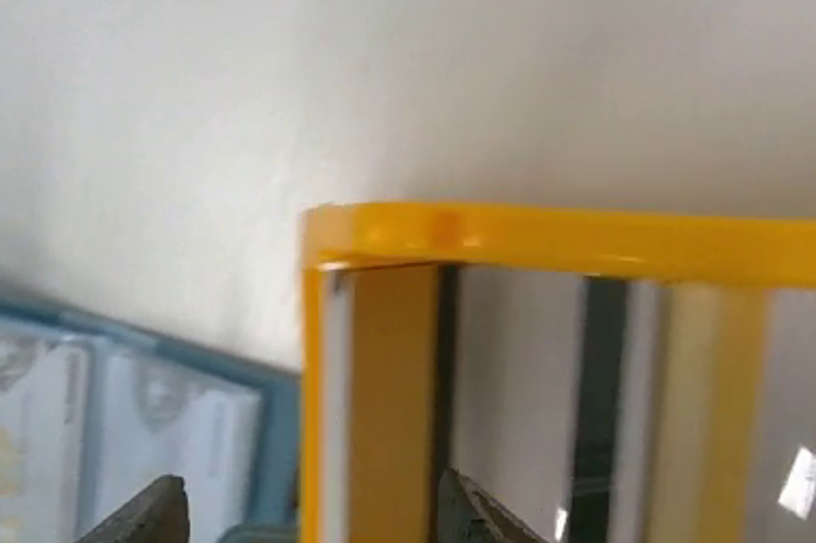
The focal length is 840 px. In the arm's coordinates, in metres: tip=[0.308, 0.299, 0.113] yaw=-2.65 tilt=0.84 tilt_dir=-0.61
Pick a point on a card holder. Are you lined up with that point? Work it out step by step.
Card holder: at (80, 460)
Spot straight below the gripper: (474, 408)
Error right in the image ≈ -0.142 m
Error up in the image ≈ -0.030 m
Image right, in the arm's axes = (cos(yaw), sin(yaw)) = (cos(-2.65), sin(-2.65)) = (-0.882, -0.472)
Image up, in the arm's axes = (-sin(yaw), cos(yaw)) = (0.472, -0.882)
Move = error right · image right + error up · image up = -0.142 · (-0.882, -0.472) + (-0.030) · (0.472, -0.882) = (0.111, 0.093) m
New position = tip + move = (0.308, 0.299) + (0.111, 0.093) = (0.419, 0.392) m
Length of the move = √(0.111² + 0.093²) = 0.145 m
Lined up (within 0.02 m)? 0.145 ≥ 0.02, so no
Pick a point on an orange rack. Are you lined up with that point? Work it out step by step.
Orange rack: at (656, 246)
Spot straight below the gripper: (474, 408)
Error right in the image ≈ 0.053 m
Error up in the image ≈ 0.044 m
Image right, in the arm's axes = (cos(yaw), sin(yaw)) = (cos(-2.65), sin(-2.65)) = (-0.882, -0.472)
Image up, in the arm's axes = (-sin(yaw), cos(yaw)) = (0.472, -0.882)
Move = error right · image right + error up · image up = 0.053 · (-0.882, -0.472) + 0.044 · (0.472, -0.882) = (-0.026, -0.064) m
New position = tip + move = (0.308, 0.299) + (-0.026, -0.064) = (0.282, 0.235) m
Length of the move = √((-0.026)² + (-0.064)²) = 0.069 m
Lined up (within 0.02 m)? 0.069 ≥ 0.02, so no
